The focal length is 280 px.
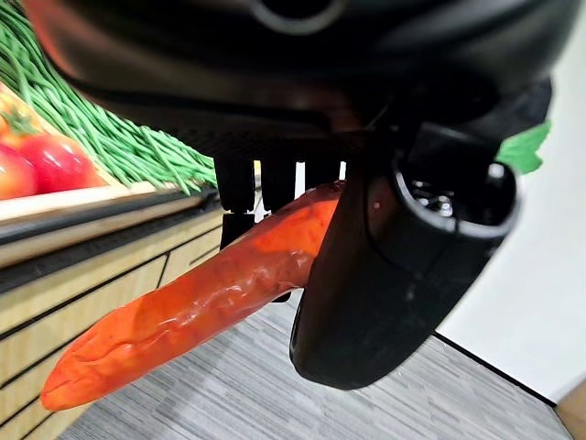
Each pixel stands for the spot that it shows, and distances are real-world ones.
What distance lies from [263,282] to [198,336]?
0.03 meters

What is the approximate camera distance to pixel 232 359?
100.6cm

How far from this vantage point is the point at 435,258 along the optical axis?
54mm

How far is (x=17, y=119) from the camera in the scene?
27.1cm

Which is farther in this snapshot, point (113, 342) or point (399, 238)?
point (113, 342)

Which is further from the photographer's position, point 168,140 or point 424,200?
point 168,140

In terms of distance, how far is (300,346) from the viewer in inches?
3.29

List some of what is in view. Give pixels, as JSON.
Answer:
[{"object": "orange-red carrot", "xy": [200, 298]}]

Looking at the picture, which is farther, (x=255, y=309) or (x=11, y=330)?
(x=11, y=330)

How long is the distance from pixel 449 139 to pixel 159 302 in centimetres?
10.2

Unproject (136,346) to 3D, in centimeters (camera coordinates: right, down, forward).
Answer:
(-5.9, 4.0, 9.7)

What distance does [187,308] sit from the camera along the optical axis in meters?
0.10

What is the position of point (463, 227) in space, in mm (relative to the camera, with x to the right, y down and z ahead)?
(28, -1, 51)

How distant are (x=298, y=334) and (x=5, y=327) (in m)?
0.39

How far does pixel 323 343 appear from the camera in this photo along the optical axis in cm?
7.6

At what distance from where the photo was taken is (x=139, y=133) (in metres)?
0.46

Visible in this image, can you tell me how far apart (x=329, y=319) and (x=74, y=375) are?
0.10m

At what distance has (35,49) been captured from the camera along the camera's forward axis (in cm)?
40.2
